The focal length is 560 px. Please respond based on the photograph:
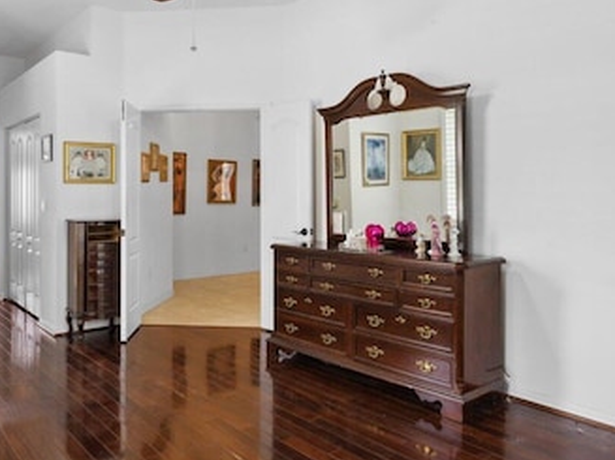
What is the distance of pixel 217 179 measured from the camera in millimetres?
8392

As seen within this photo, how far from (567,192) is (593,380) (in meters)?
1.05

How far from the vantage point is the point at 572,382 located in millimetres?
3363

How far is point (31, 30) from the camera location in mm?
5836

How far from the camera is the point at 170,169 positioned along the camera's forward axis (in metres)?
6.76

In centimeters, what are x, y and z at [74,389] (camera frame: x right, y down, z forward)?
(-152, 103, 370)

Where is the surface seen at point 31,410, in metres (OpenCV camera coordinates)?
(-1.63, 1.06, 3.34)

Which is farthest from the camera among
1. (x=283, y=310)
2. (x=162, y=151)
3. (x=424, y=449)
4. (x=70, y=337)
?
(x=162, y=151)

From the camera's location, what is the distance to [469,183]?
3.76m

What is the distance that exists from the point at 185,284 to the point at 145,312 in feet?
5.96

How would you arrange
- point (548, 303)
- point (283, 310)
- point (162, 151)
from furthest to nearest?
point (162, 151) → point (283, 310) → point (548, 303)

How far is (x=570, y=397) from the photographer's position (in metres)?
3.37

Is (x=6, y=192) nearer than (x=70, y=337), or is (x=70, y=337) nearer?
(x=70, y=337)

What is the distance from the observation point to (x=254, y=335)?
204 inches

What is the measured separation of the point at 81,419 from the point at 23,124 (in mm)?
4120

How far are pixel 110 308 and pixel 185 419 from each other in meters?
2.37

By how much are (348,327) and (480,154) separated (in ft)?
4.72

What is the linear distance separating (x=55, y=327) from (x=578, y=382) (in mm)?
4280

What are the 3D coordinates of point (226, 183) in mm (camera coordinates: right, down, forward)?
(-1240, -727, 8504)

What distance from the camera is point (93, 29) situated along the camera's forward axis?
517cm

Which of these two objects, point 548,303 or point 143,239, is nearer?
point 548,303

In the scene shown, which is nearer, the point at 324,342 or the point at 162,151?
the point at 324,342

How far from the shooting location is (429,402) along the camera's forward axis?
11.5 feet
